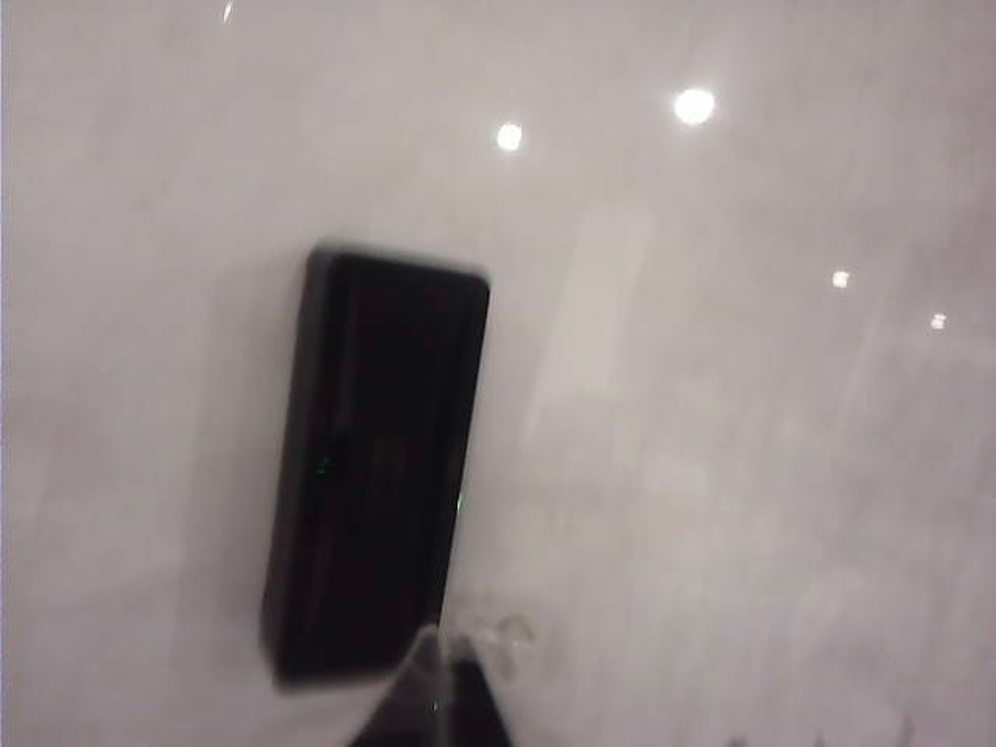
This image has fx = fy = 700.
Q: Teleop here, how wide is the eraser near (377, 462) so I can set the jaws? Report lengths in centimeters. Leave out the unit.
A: 5.6
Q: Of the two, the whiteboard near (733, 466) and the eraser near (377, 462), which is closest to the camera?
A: eraser
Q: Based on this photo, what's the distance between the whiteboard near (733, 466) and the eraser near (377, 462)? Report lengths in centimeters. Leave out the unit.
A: 15.8
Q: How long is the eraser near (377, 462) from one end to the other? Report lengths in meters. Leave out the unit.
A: 0.133
